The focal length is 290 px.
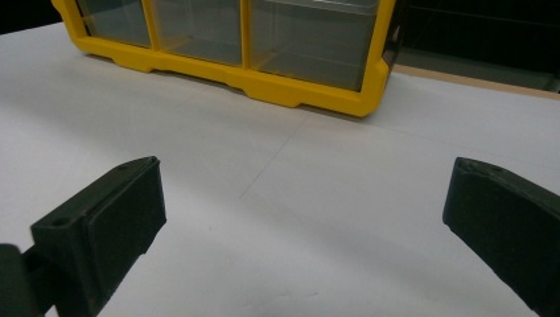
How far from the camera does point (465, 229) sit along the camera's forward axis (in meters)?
0.08

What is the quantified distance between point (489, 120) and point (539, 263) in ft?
0.86

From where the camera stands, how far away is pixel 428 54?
1516mm

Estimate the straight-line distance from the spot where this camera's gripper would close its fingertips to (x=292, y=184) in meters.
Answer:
0.09

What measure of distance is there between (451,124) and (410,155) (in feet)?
0.24

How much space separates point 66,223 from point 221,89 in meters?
0.28

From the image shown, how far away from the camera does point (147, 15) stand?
0.31 m

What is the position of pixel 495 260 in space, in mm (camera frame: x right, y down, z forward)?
(57, 27, 75)

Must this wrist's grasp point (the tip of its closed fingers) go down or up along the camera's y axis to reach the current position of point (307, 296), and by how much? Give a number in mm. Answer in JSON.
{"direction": "down", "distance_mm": 60}

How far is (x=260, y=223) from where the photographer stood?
6.74 inches

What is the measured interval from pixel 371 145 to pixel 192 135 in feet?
0.49

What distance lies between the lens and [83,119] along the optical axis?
256mm

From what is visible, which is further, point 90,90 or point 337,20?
point 90,90

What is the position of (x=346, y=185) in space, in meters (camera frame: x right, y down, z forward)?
(0.047, 0.019, 0.199)

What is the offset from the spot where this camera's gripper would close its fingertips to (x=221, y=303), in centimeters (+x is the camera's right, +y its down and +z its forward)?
(-3.6, 6.1, 2.1)

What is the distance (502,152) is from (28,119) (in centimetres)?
40.8

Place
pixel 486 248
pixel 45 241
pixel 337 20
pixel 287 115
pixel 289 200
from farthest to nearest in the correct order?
pixel 287 115 → pixel 337 20 → pixel 289 200 → pixel 486 248 → pixel 45 241

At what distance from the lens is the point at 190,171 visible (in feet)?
0.68

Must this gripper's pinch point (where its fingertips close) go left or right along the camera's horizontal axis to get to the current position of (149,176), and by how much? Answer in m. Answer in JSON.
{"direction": "left", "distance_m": 0.044}

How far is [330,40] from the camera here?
24.4 centimetres

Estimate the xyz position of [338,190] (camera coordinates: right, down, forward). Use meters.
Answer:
(0.040, 0.022, 0.195)

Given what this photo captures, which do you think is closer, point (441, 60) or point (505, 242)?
point (505, 242)

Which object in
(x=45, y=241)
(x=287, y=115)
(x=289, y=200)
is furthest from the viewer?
(x=287, y=115)

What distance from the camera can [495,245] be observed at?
0.07 m

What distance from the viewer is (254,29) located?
0.27 meters

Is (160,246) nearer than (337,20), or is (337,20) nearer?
(160,246)

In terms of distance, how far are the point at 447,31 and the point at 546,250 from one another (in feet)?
5.52
